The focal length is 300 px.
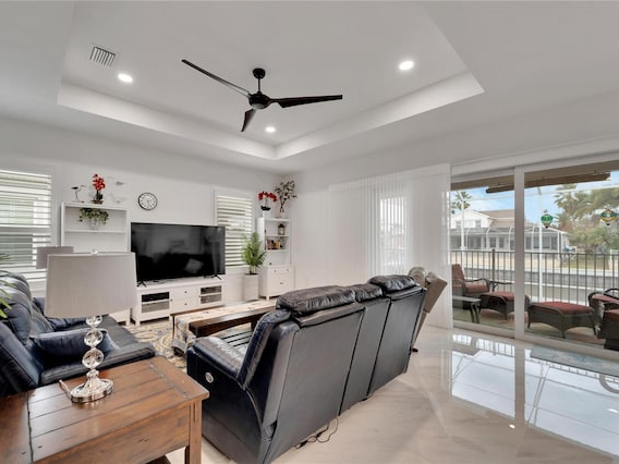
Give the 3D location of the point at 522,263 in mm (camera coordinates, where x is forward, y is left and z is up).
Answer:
(3968, -2733, -401)

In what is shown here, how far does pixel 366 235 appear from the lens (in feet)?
17.5

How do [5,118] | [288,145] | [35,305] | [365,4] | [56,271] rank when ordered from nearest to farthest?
[56,271] < [365,4] < [35,305] < [5,118] < [288,145]

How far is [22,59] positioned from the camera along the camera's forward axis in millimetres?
2517

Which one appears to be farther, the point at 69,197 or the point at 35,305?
the point at 69,197

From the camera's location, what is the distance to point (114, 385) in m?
1.45

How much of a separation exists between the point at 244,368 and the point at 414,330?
1.85 meters

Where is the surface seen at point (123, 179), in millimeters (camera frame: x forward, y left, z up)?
(4614, 2951, 836)

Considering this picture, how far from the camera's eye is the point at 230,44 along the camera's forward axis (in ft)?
9.21

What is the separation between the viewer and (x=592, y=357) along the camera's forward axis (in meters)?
3.42

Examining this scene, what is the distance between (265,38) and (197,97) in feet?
4.76

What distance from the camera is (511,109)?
3.64 m

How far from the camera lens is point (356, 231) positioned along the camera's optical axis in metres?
5.47

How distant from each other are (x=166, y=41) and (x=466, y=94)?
10.2 feet

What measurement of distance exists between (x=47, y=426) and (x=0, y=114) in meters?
4.40

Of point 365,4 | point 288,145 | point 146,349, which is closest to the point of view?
point 146,349

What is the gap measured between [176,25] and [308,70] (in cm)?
135

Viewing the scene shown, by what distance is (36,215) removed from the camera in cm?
388

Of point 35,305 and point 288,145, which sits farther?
point 288,145

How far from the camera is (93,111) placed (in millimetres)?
3550

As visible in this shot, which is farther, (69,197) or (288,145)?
(288,145)

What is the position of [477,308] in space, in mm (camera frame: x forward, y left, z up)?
(4402, -2409, -1106)

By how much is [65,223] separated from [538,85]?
5.99m
